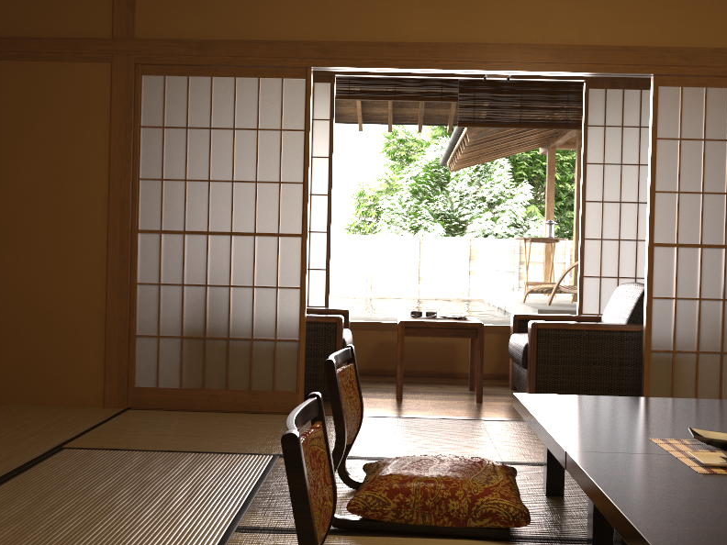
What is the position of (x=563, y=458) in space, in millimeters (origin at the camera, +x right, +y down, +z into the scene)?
(556, 518, 2259)

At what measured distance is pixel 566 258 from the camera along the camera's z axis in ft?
39.9

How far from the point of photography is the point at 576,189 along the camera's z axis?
892 cm

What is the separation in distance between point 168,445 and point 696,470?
7.96 ft

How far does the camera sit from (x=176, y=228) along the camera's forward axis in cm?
823

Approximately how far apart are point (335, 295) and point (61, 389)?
7190 millimetres

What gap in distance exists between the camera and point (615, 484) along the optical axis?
1894 mm

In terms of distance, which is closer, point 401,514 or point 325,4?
point 401,514

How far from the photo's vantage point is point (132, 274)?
461 centimetres

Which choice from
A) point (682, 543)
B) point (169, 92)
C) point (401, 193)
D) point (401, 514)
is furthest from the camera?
point (401, 193)

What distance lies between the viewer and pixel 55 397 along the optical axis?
461 cm

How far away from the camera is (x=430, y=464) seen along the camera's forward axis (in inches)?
111

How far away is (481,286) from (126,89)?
8.38m

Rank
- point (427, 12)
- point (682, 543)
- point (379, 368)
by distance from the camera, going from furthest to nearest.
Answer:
point (379, 368) → point (427, 12) → point (682, 543)

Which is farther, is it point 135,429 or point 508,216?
point 508,216

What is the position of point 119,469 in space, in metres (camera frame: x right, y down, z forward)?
(-0.98, 0.79, 3.29)

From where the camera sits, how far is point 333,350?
4900mm

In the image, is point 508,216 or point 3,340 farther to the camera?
point 508,216

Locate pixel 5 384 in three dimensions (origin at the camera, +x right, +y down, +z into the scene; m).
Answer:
(-2.02, 0.63, 4.63)

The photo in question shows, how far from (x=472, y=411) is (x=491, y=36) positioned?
214 cm

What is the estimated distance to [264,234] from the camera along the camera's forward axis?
4.58 meters

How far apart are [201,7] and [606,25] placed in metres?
2.25

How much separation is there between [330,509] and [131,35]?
3477 millimetres
